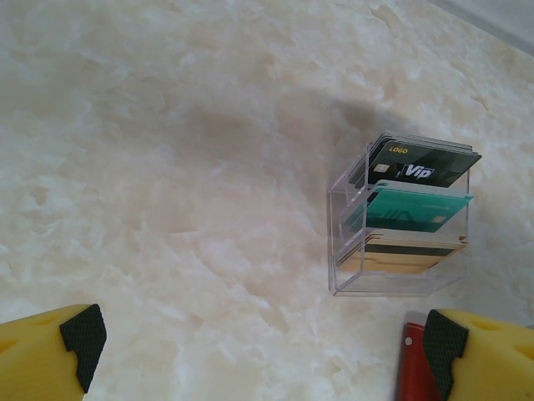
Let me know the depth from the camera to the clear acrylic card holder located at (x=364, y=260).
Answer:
about 26.6 centimeters
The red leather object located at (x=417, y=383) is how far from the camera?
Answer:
about 26.8 centimeters
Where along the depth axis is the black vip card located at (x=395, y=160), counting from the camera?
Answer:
about 25.7 centimeters
